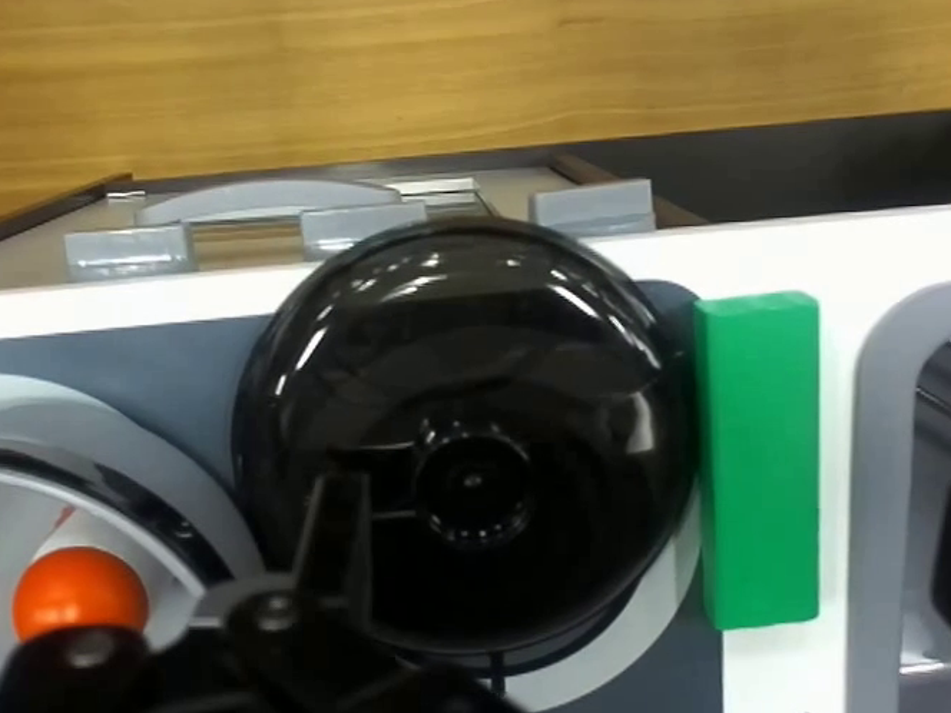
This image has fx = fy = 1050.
Q: The salt cellar would fall on which page of a book spread, right or left, if the image is printed mirrored?
A: Right.
Q: If the arm must grab whichever item is horizontally nearer the right edge of the image, which does it take, the black lid or the salt cellar?
A: The black lid.
Q: From the camera, which is not to the right of the other, the black lid or the green block @ (762, 461)?
A: The black lid.
